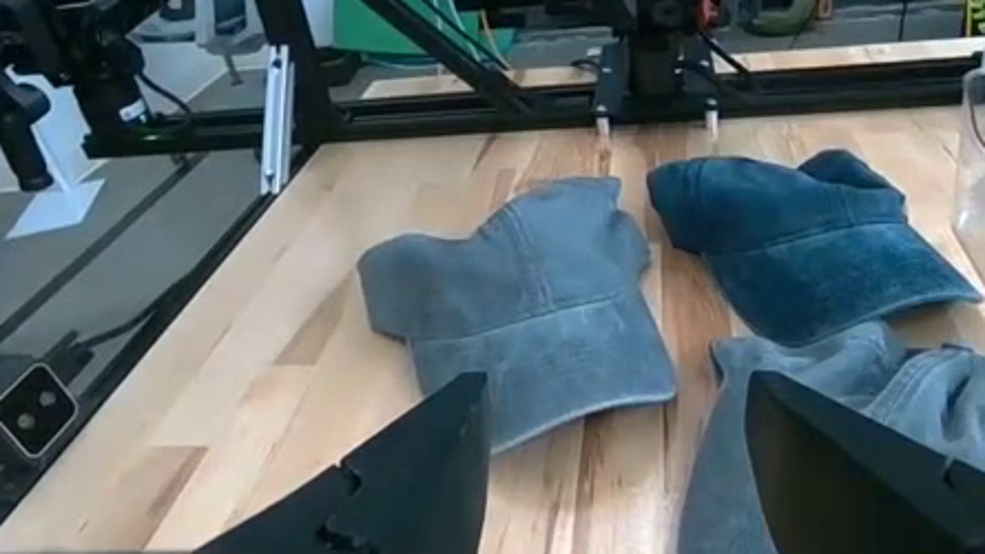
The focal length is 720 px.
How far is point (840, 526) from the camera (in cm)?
7.9
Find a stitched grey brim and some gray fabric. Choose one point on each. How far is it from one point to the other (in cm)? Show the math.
Stitched grey brim: at (576, 362), depth ≈ 38.3 cm
Gray fabric: at (512, 304), depth ≈ 41.0 cm
Difference in the image plane ≈ 4.7 cm
Depth difference = 41.0 − 38.3 = 2.7 cm
Distance = √(difference in the image plane² + depth difference²) = √(4.7² + 2.7²) = 5.4 cm
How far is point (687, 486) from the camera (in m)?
0.358
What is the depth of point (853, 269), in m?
0.420
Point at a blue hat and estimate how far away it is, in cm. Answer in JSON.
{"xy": [822, 262], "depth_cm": 43.3}
